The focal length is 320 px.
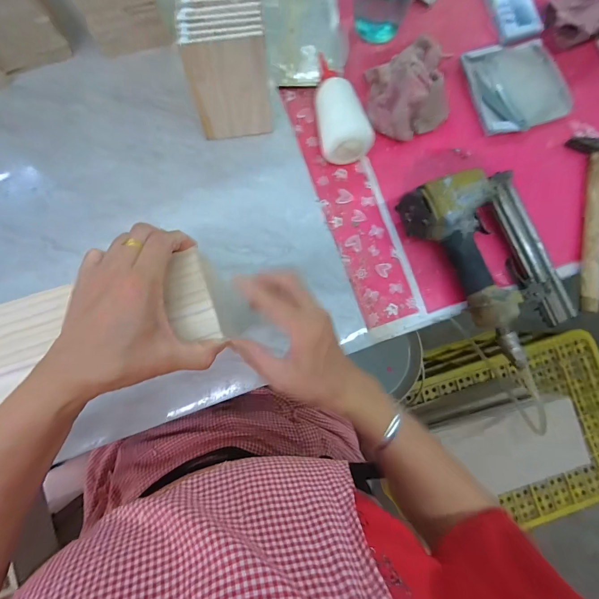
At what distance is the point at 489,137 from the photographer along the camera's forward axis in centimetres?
46.2

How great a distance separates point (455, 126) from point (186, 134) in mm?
380

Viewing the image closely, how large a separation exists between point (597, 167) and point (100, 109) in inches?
26.92

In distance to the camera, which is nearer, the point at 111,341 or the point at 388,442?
the point at 111,341

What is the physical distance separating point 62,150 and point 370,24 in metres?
0.456

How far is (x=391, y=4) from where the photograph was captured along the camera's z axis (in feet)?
1.414

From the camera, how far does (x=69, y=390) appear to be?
21.7 centimetres

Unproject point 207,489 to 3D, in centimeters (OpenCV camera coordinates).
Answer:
(-6.5, 13.4, 22.5)

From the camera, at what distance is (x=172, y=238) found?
0.854 ft

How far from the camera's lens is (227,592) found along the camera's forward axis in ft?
0.529

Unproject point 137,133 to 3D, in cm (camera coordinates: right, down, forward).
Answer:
(-21.5, -22.0, 42.2)

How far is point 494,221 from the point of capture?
41.8cm

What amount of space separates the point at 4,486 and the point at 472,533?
33.4cm

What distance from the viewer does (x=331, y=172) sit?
44.0 cm

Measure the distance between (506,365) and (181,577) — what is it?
844mm

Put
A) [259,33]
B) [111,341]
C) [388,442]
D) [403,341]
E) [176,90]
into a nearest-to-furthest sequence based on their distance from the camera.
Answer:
[111,341]
[388,442]
[259,33]
[176,90]
[403,341]

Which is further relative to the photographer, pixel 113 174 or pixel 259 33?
pixel 113 174

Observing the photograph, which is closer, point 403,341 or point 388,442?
point 388,442

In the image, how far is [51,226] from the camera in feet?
1.304

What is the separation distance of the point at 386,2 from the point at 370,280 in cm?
37.7

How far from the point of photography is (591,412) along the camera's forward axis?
2.666ft

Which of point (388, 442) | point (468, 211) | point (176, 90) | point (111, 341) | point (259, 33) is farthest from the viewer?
point (176, 90)

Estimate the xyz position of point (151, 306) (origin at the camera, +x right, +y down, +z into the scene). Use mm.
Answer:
(-112, 5, 241)
